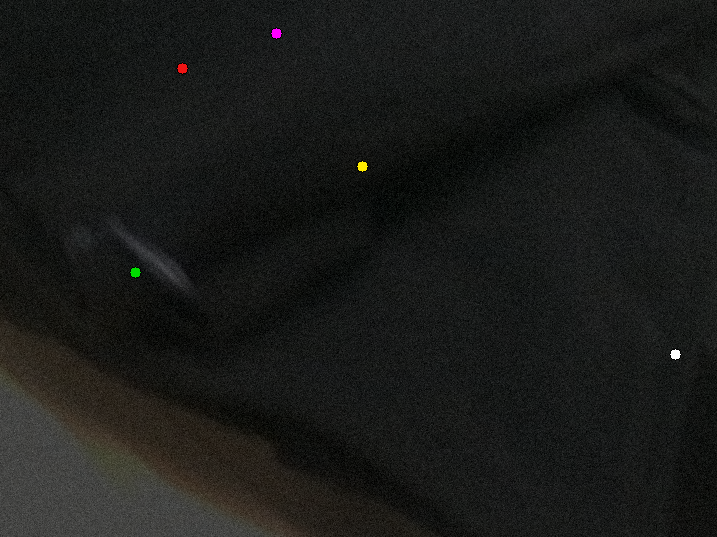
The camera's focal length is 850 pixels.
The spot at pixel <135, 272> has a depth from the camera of 6 inches.
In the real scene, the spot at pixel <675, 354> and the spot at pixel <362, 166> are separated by 3 inches, point to point.
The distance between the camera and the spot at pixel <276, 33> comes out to 7 inches.
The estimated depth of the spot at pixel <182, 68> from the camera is 7 inches.
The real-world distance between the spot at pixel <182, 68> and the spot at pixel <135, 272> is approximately 2 inches.
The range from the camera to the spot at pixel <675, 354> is 8 inches.
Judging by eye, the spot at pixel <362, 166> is 7 inches from the camera.
